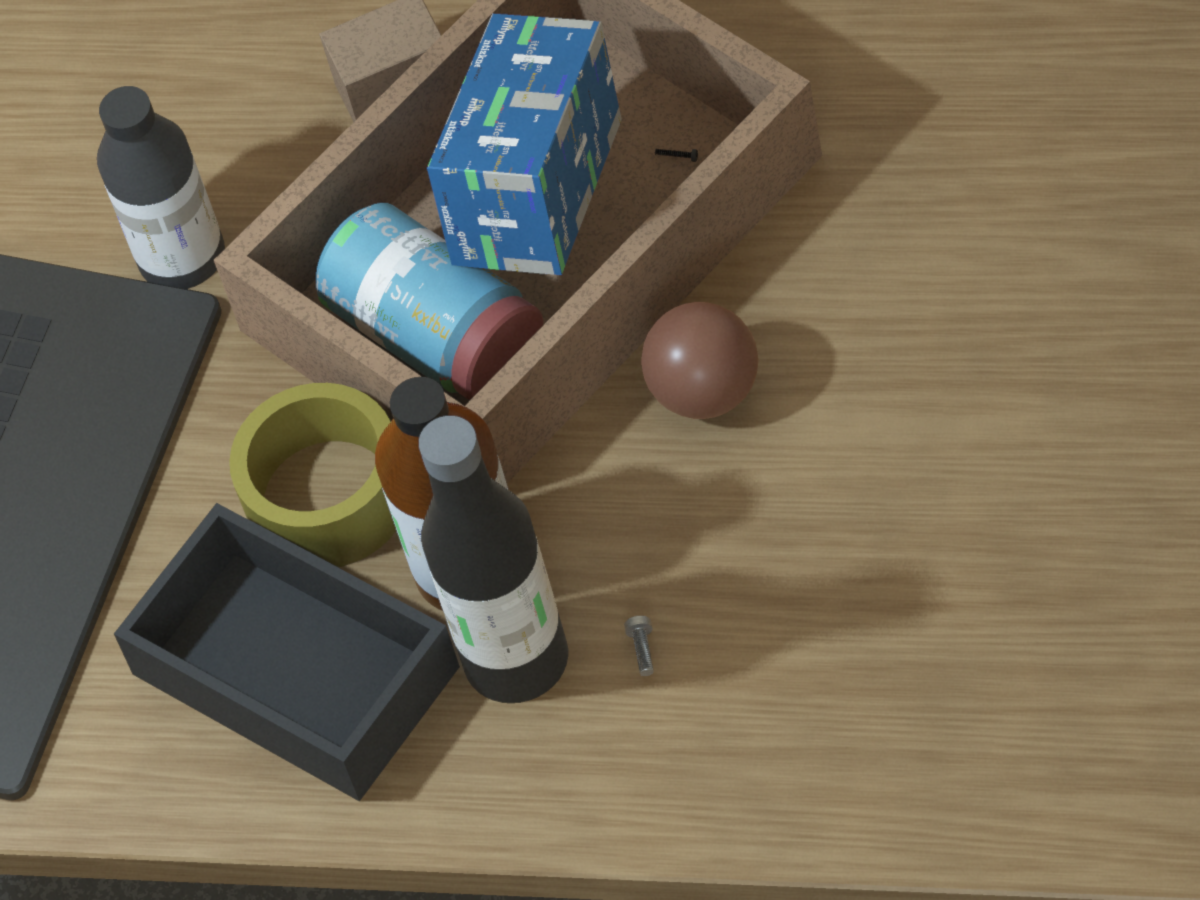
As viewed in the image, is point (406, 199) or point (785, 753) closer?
point (785, 753)

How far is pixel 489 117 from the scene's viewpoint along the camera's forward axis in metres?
2.562

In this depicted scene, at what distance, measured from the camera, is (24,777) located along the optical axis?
2530mm

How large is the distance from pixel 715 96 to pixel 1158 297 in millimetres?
296

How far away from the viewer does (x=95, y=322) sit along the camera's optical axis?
268.5 centimetres

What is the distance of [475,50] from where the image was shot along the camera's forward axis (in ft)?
8.837

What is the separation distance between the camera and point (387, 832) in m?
2.492

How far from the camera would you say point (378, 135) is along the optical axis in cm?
266.0

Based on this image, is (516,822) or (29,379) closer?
(516,822)

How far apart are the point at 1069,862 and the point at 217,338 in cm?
61.3

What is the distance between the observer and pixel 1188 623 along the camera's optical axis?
2492 millimetres

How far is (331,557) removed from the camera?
2.577 m

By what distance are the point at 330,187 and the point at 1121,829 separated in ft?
1.986

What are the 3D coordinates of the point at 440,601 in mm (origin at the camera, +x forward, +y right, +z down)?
(2468, -87, 83)

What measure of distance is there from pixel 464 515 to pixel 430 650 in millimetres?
143

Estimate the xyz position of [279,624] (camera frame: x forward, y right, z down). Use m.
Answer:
(2.568, -0.182, 0.099)
